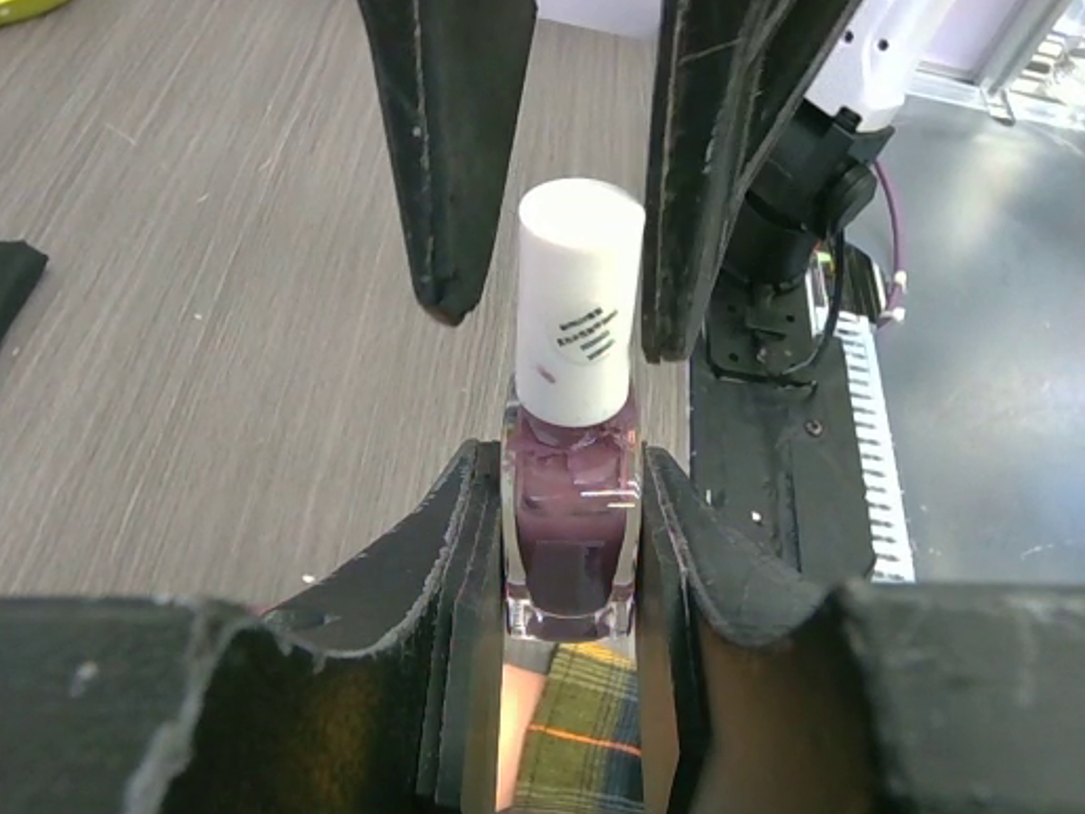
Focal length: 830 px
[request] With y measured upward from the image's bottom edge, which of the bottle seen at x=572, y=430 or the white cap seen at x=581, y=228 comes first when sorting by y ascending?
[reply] The bottle
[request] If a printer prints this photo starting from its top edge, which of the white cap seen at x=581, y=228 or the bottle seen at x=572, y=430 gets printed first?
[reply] The white cap
